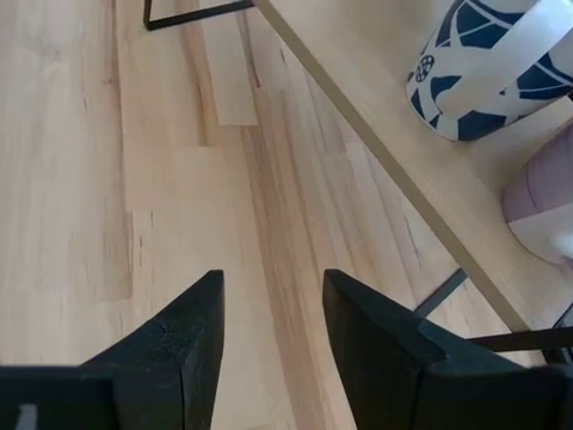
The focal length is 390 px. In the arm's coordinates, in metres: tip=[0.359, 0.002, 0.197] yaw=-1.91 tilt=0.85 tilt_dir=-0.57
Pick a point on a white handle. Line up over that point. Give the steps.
White handle: at (511, 59)
Where the gripper would land: (186, 363)
Gap right in the picture ≈ 0.109 m
Gap up in the picture ≈ 0.107 m
Picture right, in the arm's axes = (cos(yaw), sin(yaw)) = (cos(-1.91), sin(-1.91)) = (-0.333, -0.943)
Picture up, in the arm's axes = (-sin(yaw), cos(yaw)) = (0.943, -0.333)
Move = gap right × picture right + gap up × picture up = 0.109 × (-0.333, -0.943) + 0.107 × (0.943, -0.333) = (0.065, -0.138) m
New position = tip + move = (0.359, 0.002) + (0.065, -0.138) = (0.424, -0.136) m
Distance to move = √(0.065² + (-0.138)²) = 0.153 m
Lined up before moving (within 0.02 m)? 0.153 ≥ 0.02, so no
